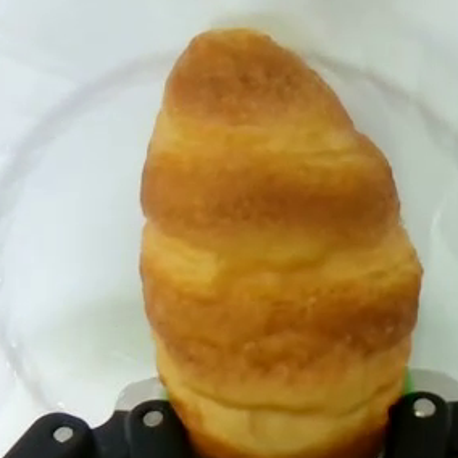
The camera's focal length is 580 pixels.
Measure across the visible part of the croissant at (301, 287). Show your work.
True size ≈ 5.0 cm
Edges: (142, 287), (420, 287)
Apparent size = 420 − 142 = 278 px
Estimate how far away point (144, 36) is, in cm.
11.8
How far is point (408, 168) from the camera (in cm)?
13.2
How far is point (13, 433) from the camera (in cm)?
16.5
